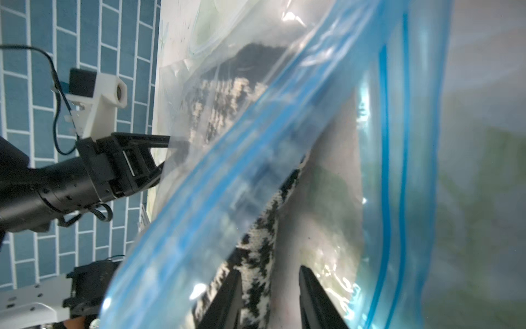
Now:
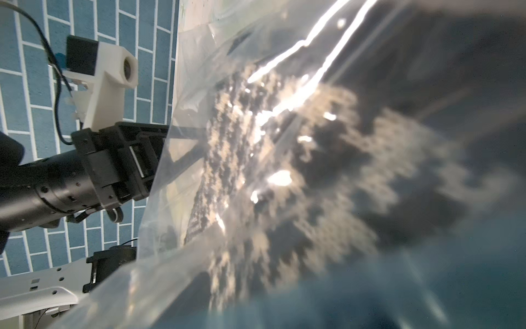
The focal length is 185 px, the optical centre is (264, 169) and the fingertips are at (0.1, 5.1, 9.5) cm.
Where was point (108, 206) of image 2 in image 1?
[105, 200]
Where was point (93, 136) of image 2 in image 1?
[93, 143]
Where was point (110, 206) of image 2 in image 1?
[106, 200]
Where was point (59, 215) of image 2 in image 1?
[55, 215]
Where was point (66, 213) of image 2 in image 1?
[62, 213]
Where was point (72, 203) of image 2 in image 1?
[69, 202]
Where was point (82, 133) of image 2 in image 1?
[85, 141]
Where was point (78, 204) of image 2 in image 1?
[74, 204]
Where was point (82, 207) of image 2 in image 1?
[77, 207]
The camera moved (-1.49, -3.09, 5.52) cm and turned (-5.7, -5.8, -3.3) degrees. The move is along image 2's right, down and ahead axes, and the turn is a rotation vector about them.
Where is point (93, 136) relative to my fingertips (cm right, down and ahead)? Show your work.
In image 1: (93, 143)
Lens distortion: small
With the camera's turn undone = (93, 143) rotated by (5.7, 5.8, 3.3) degrees = (124, 118)
Parallax in x = 124 - 93 = 31 px
Pixels from centre = 124 - 264 = -140 px
Depth = (focal length · move right - pixels from centre · move ahead) / parallax = (185 · (-1.49) - (-140) · 5.52) / 31 = (-275.65 - (-772.8)) / 31 = 497.15 / 31 = 16.0 cm
Right of the camera ≈ -14.9 cm
Down from the camera ≈ -2.7 cm
From the fingertips = (right, down, depth) - fingertips = (-14.9, -2.7, 16.0) - (0.1, 5.1, 9.5) = (-15.0, -7.8, 6.5) cm
If I closed now, would that point be between the fingertips? no
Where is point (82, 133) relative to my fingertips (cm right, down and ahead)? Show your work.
In image 1: (85, 141)
Lens distortion: small
With the camera's turn undone = (85, 141) rotated by (5.7, 5.8, 3.3) degrees = (117, 116)
Parallax in x = 117 - 82 = 35 px
Pixels from centre = 117 - 264 = -147 px
Depth = (focal length · move right - pixels from centre · move ahead) / parallax = (185 · (-1.49) - (-147) · 5.52) / 35 = (-275.65 - (-811.44)) / 35 = 535.79 / 35 = 15.3 cm
Right of the camera ≈ -15.1 cm
Down from the camera ≈ -2.8 cm
From the fingertips = (right, down, depth) - fingertips = (-15.1, -2.8, 15.3) - (0.1, 5.1, 9.5) = (-15.2, -7.9, 5.8) cm
If I closed now, would that point be between the fingertips? no
